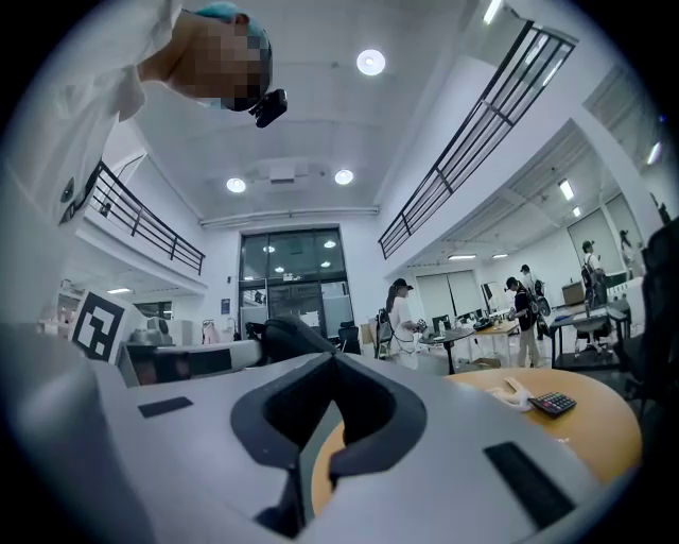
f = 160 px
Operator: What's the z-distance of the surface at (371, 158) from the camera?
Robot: Depth: 3835 millimeters.
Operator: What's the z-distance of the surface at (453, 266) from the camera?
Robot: Depth: 5273 millimeters.
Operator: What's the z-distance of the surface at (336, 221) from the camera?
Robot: Depth: 5158 millimeters.
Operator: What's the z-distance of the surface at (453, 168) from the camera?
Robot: Depth: 2098 millimeters.
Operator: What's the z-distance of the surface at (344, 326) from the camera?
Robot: Depth: 3653 millimeters.
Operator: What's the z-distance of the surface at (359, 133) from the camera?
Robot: Depth: 3158 millimeters.
